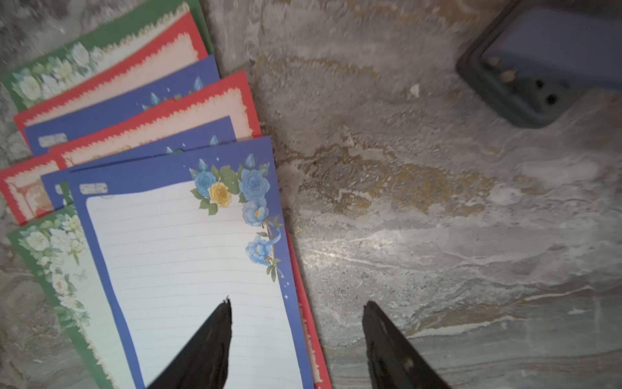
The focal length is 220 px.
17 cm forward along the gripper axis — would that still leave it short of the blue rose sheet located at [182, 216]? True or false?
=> False.
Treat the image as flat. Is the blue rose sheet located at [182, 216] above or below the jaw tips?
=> Above.
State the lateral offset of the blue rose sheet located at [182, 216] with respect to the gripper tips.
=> 8.8 cm left.
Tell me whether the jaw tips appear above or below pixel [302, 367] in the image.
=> Above.
